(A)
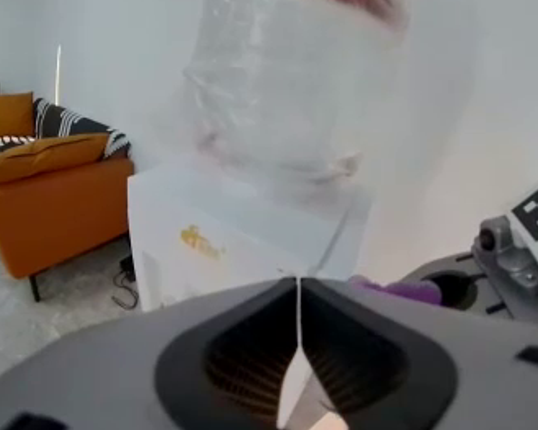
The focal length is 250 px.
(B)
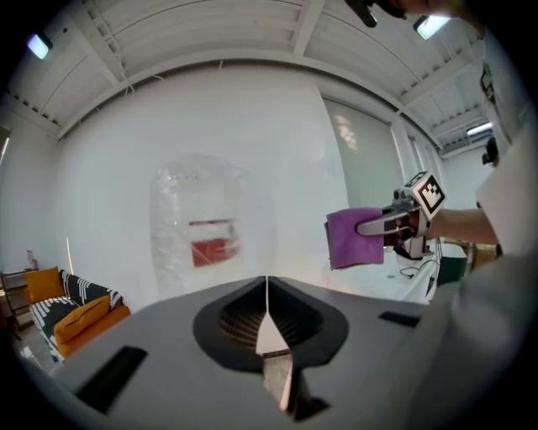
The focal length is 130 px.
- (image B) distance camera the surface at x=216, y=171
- That's 301 mm.
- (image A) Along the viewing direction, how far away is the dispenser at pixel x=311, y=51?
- I'd say 187 mm.
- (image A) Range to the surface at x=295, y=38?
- Somewhere near 180 mm.
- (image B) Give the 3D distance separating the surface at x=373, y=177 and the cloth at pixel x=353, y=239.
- approx 1465 mm
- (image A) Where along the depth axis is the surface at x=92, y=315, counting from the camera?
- It's roughly 1016 mm from the lens.
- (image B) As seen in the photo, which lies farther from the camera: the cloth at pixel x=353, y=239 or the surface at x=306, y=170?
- The surface at x=306, y=170 sits farther back.
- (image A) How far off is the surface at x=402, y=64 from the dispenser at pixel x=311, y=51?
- approx 505 mm
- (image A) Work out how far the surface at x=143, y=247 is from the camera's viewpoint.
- It's 345 mm away.
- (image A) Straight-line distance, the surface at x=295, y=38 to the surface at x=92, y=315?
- About 1328 mm, straight-line.
